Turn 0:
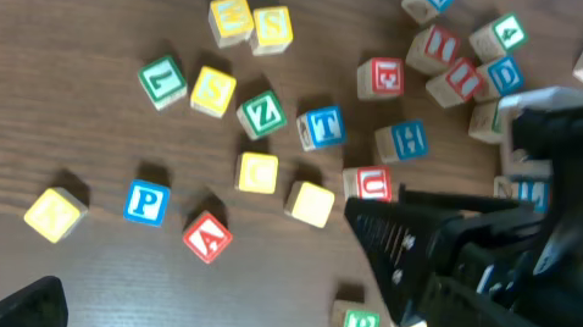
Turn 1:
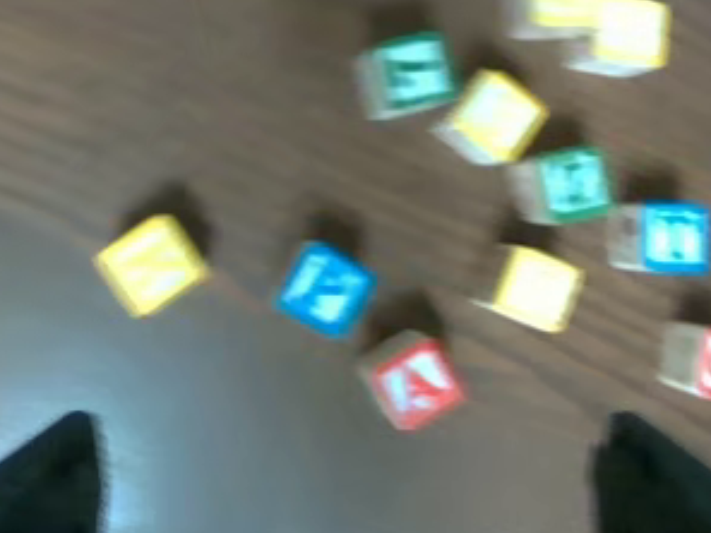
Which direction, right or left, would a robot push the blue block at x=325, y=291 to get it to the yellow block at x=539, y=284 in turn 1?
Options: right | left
right
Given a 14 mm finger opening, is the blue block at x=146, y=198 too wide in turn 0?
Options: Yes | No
Yes
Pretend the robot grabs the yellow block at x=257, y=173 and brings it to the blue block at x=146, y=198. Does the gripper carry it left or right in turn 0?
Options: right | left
left
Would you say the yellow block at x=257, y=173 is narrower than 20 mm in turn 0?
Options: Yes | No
No
